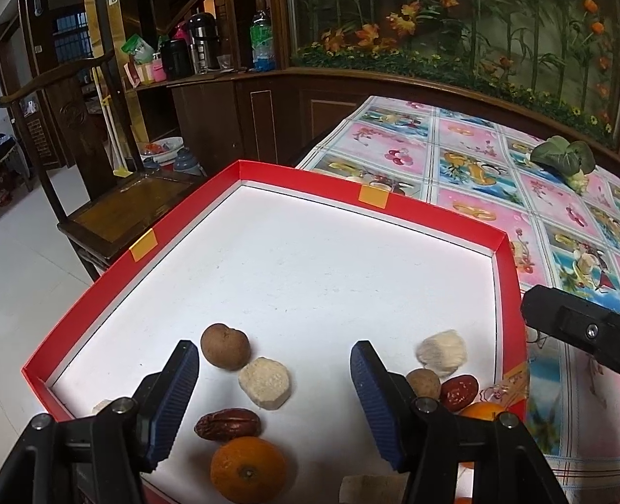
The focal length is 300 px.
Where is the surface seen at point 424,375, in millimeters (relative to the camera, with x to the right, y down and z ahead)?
(59, 60, 136)

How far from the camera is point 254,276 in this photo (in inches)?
8.08

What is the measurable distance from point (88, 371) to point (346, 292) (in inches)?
6.96

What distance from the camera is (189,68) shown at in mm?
1349

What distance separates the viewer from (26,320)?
98.1 cm

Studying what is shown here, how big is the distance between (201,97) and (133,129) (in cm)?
76.4

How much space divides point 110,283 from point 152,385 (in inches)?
4.87

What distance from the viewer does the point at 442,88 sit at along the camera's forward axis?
1.052 metres

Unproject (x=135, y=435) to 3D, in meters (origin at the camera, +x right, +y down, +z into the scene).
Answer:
(-0.044, 0.048, 0.058)

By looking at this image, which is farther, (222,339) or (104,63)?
(104,63)

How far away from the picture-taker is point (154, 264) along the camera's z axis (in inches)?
8.05

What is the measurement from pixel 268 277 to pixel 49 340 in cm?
15.3

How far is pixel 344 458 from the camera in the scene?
120 mm

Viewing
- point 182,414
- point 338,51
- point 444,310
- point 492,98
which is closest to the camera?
point 182,414

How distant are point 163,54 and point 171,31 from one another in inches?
17.62

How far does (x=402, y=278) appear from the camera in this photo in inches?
8.34

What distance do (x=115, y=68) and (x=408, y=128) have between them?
1.942 m

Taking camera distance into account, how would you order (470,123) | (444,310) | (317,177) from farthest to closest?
(470,123)
(317,177)
(444,310)

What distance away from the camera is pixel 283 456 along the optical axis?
119 mm

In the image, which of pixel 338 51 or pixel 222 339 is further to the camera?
pixel 338 51

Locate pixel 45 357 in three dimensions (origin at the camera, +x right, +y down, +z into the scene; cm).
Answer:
(-15.7, 6.3, 12.0)

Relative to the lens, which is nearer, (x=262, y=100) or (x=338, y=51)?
(x=338, y=51)

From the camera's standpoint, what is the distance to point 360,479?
9.6cm
